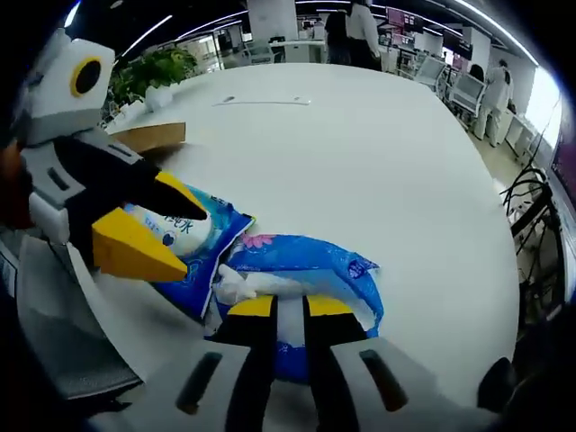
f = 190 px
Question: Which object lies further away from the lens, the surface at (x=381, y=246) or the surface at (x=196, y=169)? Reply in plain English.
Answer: The surface at (x=196, y=169) is the farther one.

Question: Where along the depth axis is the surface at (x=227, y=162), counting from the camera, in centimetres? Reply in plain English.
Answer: Around 28.1 centimeters.

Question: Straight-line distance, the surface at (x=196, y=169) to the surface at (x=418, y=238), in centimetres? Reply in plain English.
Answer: About 33.1 centimeters.

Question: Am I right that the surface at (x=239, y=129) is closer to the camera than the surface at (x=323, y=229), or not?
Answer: Nope.

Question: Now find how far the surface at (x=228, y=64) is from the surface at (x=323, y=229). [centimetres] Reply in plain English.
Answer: That's roughly 584.1 centimeters.

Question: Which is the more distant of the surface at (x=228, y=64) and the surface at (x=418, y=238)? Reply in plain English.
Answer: The more distant is the surface at (x=228, y=64).

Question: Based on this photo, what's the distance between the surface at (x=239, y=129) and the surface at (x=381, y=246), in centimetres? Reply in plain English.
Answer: approx 32.5 centimeters

